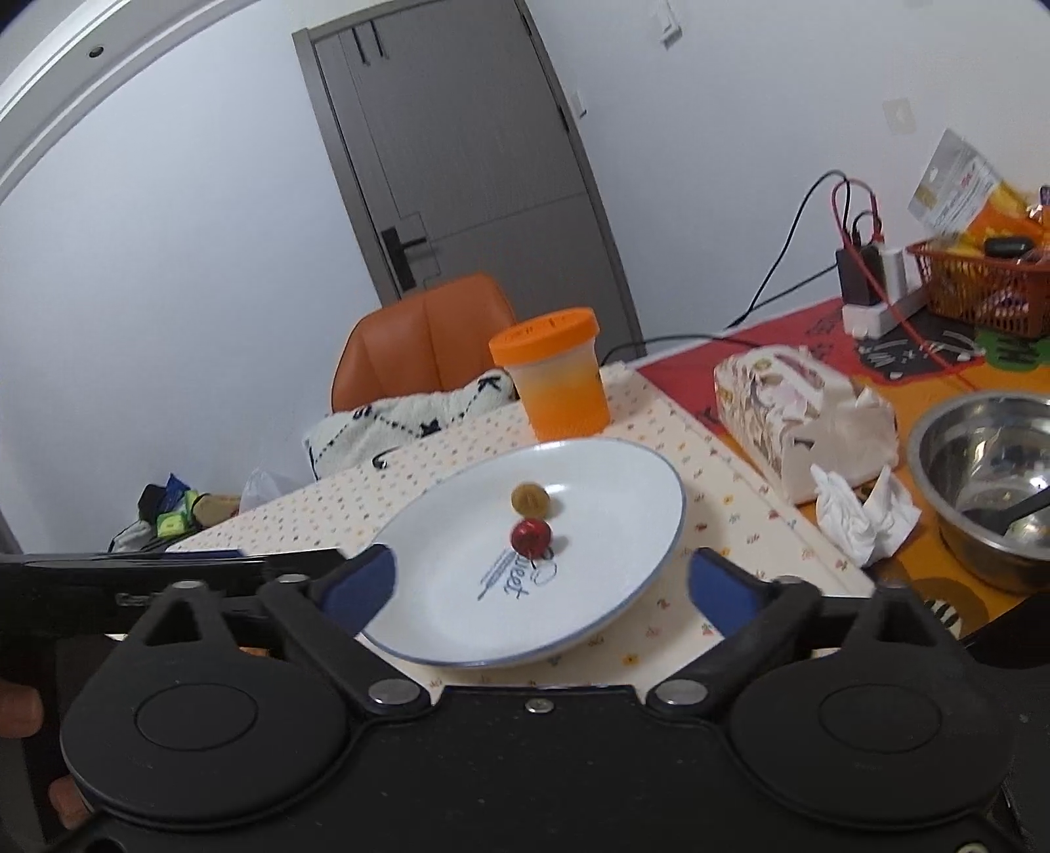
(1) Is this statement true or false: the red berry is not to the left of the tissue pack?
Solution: false
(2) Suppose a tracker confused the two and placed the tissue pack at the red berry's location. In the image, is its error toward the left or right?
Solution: left
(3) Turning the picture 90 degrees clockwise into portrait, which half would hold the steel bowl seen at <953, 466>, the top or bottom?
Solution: bottom
